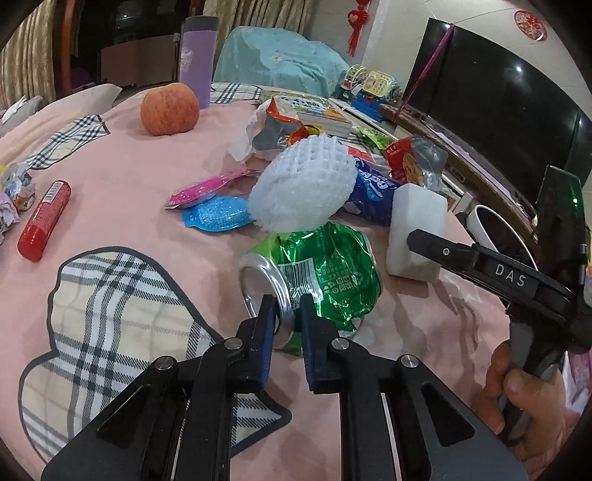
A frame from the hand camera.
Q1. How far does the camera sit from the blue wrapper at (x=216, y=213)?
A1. 0.172m.

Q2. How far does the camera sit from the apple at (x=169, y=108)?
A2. 0.250m.

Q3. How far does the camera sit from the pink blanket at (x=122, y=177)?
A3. 0.201m.

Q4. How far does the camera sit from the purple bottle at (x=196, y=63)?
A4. 0.288m.

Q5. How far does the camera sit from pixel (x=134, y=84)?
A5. 2.234m.

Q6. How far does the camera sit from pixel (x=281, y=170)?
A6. 0.131m.

